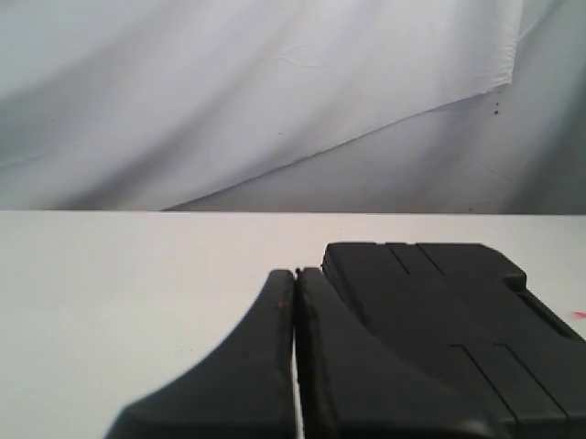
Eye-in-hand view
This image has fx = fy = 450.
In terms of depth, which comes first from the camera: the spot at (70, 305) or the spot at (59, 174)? The spot at (70, 305)
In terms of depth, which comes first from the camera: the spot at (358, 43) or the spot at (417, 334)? The spot at (417, 334)
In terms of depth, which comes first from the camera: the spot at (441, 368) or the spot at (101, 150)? The spot at (441, 368)
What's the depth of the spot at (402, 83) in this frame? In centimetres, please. Roughly 96.9cm
